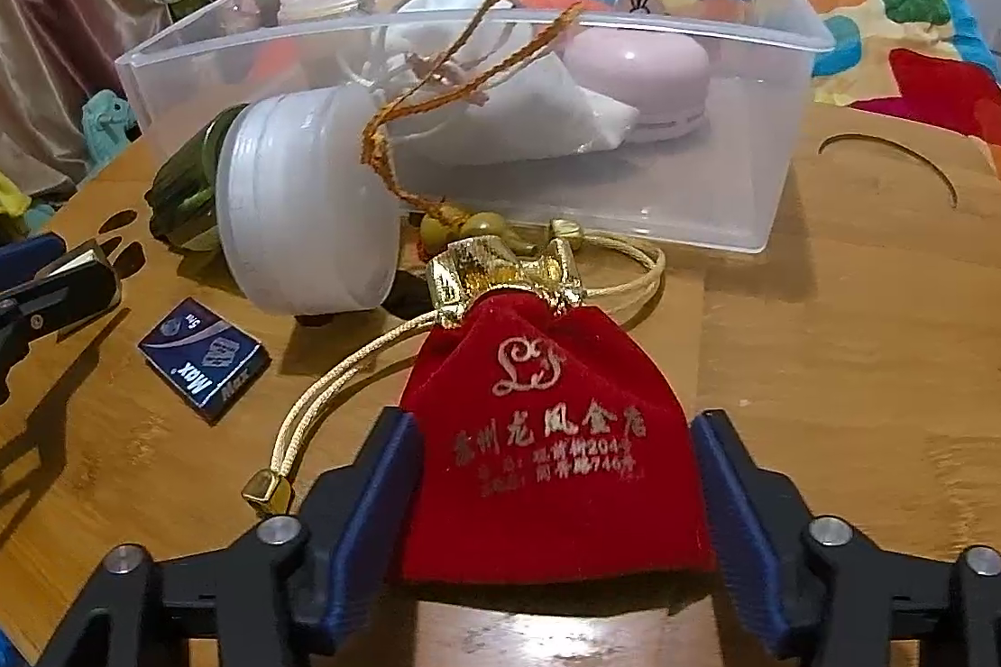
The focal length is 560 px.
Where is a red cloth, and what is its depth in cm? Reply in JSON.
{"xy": [561, 468], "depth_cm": 9.5}
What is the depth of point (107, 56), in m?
1.287
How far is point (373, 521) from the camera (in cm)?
7.9
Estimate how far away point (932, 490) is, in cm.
10.8
